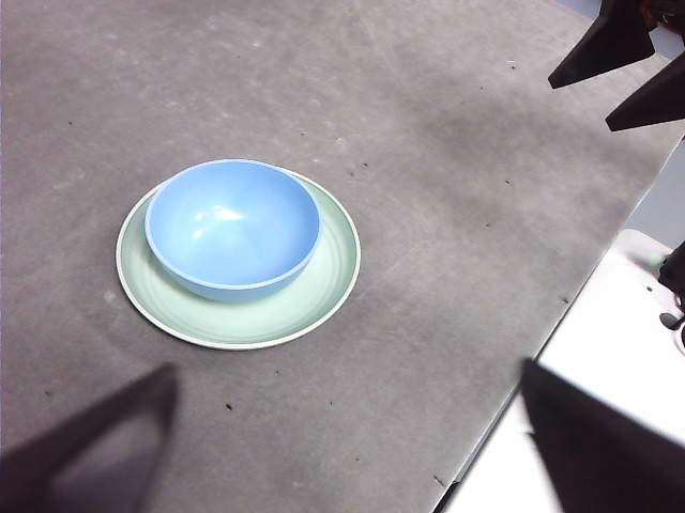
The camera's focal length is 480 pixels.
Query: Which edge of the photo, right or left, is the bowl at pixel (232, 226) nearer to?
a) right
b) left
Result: b)
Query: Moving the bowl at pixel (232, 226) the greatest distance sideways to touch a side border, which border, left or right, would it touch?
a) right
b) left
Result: a)
